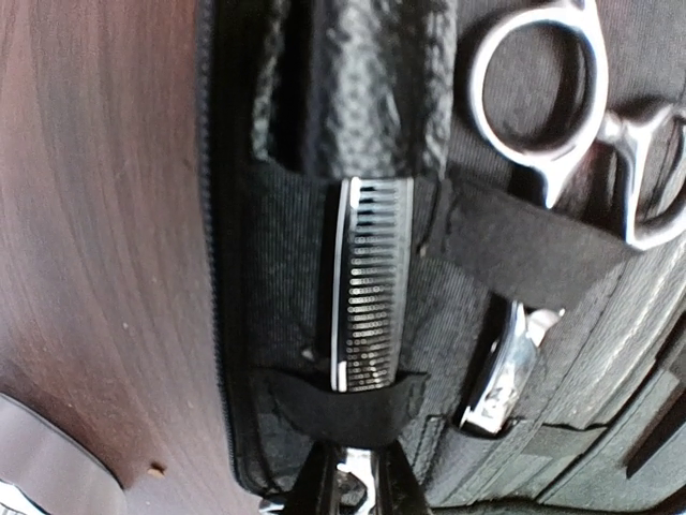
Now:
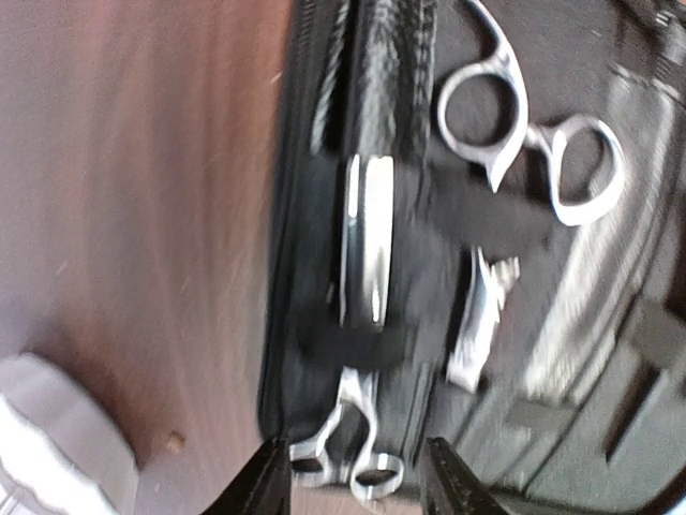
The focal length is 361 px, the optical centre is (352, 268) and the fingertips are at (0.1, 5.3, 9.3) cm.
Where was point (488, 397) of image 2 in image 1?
[506, 437]
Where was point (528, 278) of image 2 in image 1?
[575, 314]
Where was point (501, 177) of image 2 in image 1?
[558, 188]
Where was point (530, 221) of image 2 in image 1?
[595, 257]
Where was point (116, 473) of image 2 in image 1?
[99, 509]
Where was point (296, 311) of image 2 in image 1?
[264, 373]
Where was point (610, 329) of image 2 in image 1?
[653, 351]
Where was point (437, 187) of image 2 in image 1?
[462, 207]
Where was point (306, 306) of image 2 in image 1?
[277, 365]
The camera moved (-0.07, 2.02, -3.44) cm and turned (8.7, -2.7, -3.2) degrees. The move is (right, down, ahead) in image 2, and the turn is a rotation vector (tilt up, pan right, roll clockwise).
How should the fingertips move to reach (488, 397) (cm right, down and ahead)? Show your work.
Match in image 1: (506, 437)
Lens distortion: too large to triangulate
Depth ≈ 11.8 cm
Right of the camera ≈ 4.9 cm
Down from the camera ≈ 4.6 cm
From the fingertips = (right, down, depth) - fingertips = (4.9, 4.6, 11.8) - (0.1, 5.3, 9.3) = (4.8, -0.7, 2.5) cm
Between the fingers? no
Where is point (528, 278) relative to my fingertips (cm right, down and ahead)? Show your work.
Match in image 1: (575, 314)
Lens distortion: large, but it has little effect on this depth
With the camera's turn undone = (575, 314) rotated by (-8.7, 2.7, 3.2) degrees = (603, 388)
Parallax in y = 388 - 278 = 110 px
Pixels from centre = 388 - 268 = 120 px
Depth = (focal length · move down - pixels from centre · move ahead) / parallax = (361 · 2.02 - 120 · (-3.44)) / 110 = (729.22 - (-412.8)) / 110 = 1142.02 / 110 = 10.4 cm
Right of the camera ≈ 5.5 cm
Down from the camera ≈ 0.3 cm
From the fingertips = (right, down, depth) - fingertips = (5.5, 0.3, 10.4) - (0.1, 5.3, 9.3) = (5.4, -5.0, 1.1) cm
Between the fingers? no
